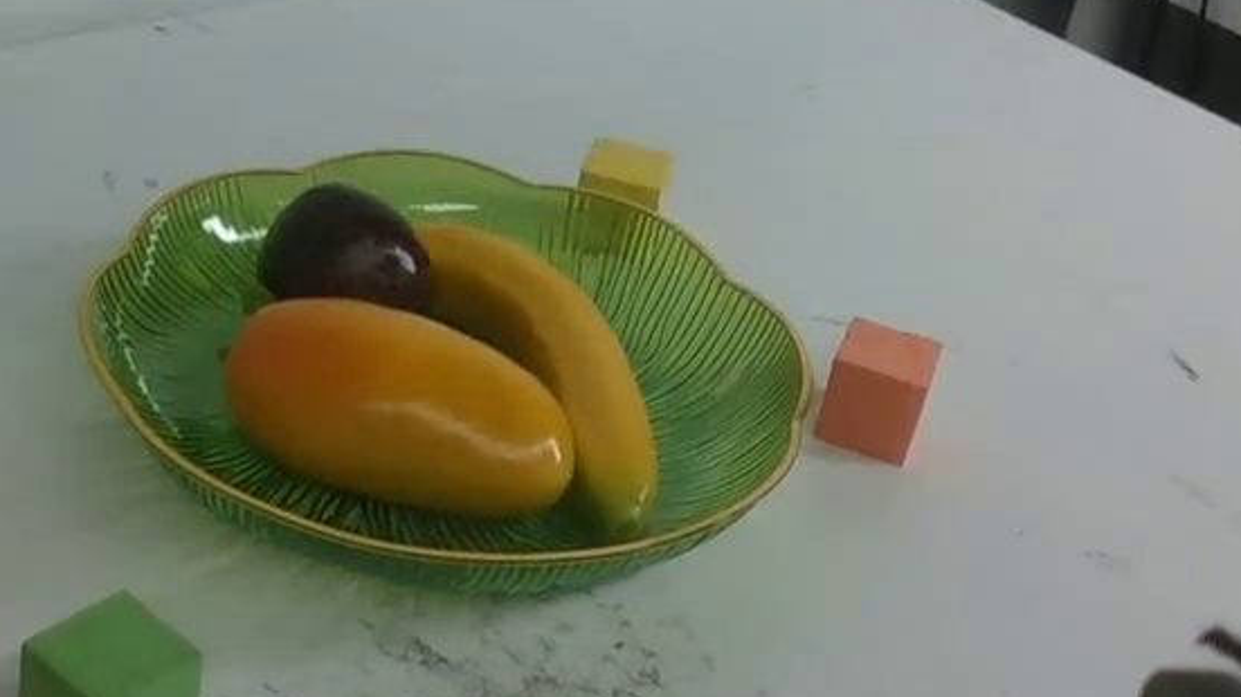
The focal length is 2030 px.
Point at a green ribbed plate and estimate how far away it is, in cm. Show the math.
Location: (169, 295)
Endpoints: (96, 278), (790, 466)
Size in pixels = √((790 − 96)² + (466 − 278)²) = 719 px
Actual size ≈ 24.8 cm
Depth = focal length × actual size / size in pixels = 2030 × 24.8 / 719 = 70.0 cm
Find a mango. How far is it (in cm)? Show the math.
Location: (381, 403)
Endpoints: (225, 363), (572, 450)
Size in pixels = √((572 − 225)² + (450 − 363)²) = 358 px
Actual size ≈ 11.5 cm
Depth = focal length × actual size / size in pixels = 2030 × 11.5 / 358 = 65.2 cm
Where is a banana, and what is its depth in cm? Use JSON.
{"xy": [511, 302], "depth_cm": 69.8}
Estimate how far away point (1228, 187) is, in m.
1.027
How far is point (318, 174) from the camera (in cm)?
79.3
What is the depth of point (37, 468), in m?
0.677
